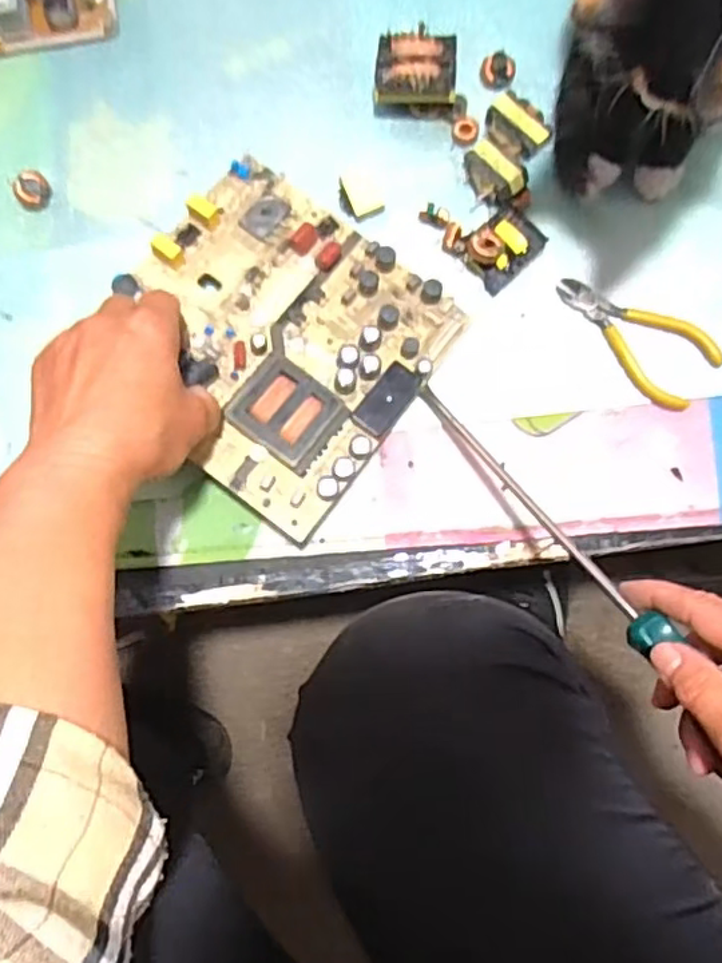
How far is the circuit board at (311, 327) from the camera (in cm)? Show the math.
Edge pixels: (151, 243), (393, 428)
Physical span: about 18.6 cm
Span in the image = sqrt((393 - 151)^2 + (428 - 243)^2) = 305 px
Focal length: about 750 px
Distance from the camera = focal length * physical span / span in the image = 750 * 18.6 / 305 = 45.7 cm
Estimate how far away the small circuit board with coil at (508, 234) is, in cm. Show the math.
Edge pixels: (475, 274), (530, 220)
Physical span: about 4.8 cm
Span in the image = sqrt((530 - 475)^2 + (274 - 220)^2) = 77 px
Distance from the camera = focal length * physical span / span in the image = 750 * 4.8 / 77 = 46.8 cm
